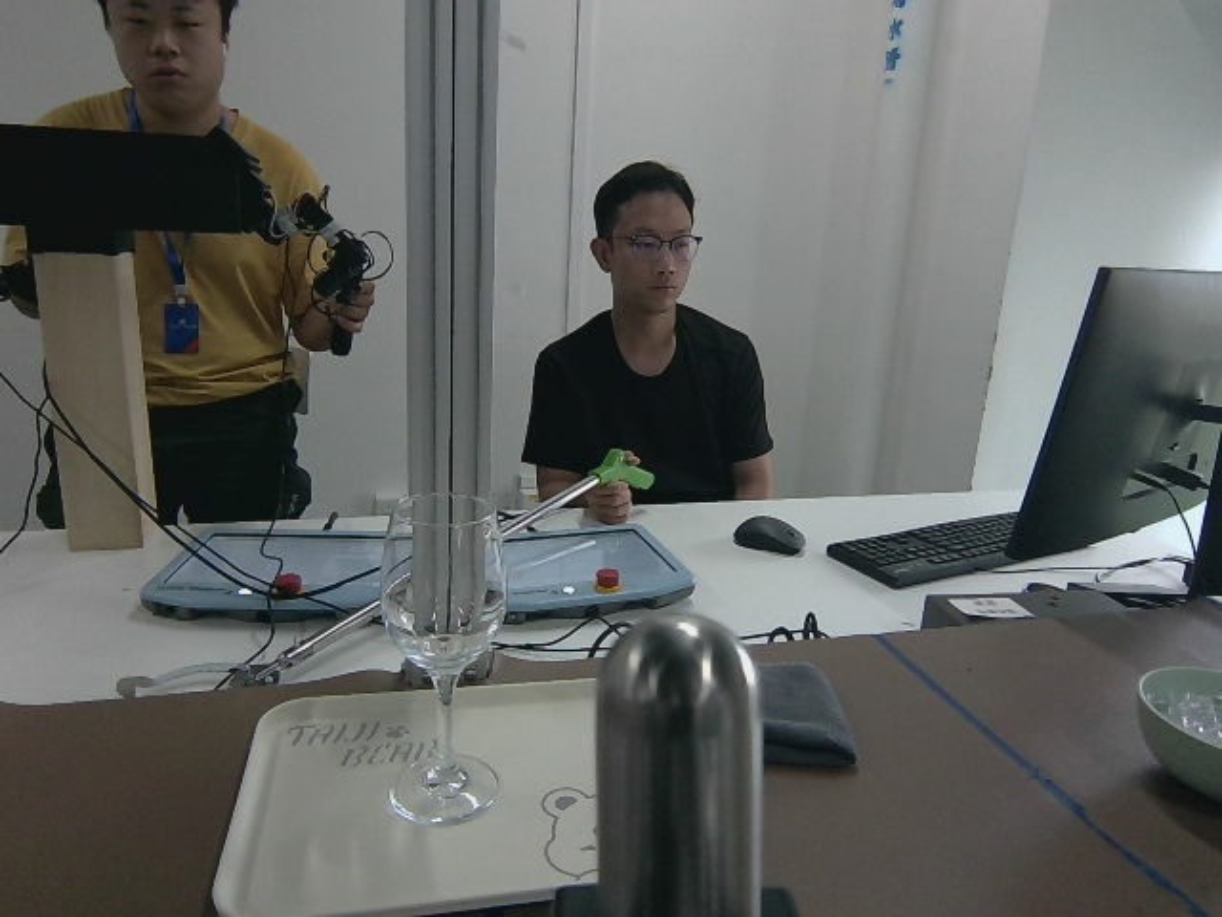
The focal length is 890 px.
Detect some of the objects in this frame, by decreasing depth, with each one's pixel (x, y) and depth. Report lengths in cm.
1. blue id badge: [182, 331], 161.4 cm
2. black computer mouse: [768, 533], 133.6 cm
3. black keyboard: [951, 549], 132.5 cm
4. blue gray plastic tray: [550, 572], 115.4 cm
5. red button: [608, 579], 108.9 cm
6. red button: [285, 583], 102.8 cm
7. black computer monitor: [1131, 442], 100.1 cm
8. gray folded cloth: [804, 723], 64.9 cm
9. light green bowl: [1194, 759], 59.1 cm
10. white rectangular tray: [314, 830], 53.9 cm
11. clear wine glass: [443, 583], 51.7 cm

